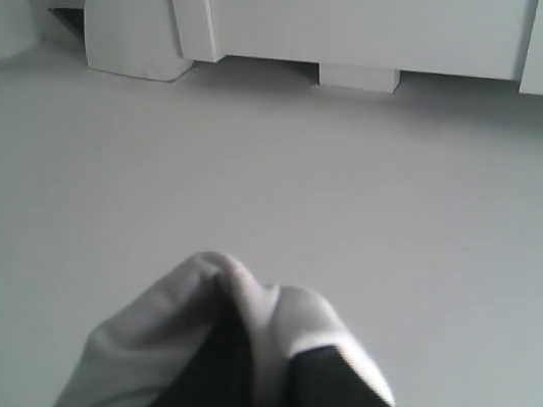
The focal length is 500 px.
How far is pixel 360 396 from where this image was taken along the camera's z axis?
76mm

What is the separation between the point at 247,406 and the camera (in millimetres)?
75

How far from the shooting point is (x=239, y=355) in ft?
0.289

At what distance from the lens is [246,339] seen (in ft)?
0.309

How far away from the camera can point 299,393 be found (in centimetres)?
7.7

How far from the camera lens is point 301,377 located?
81mm

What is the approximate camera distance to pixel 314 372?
83 millimetres

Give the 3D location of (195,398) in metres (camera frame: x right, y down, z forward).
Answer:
(-0.011, 0.029, 0.075)

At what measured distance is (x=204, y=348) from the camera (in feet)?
0.296

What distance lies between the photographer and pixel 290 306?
10.8 centimetres
